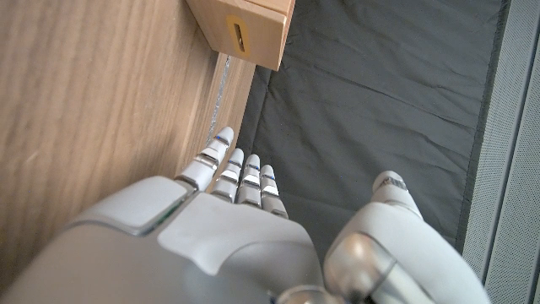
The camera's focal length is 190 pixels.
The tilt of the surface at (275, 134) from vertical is 6°.
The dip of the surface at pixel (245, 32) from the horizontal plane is 87°.
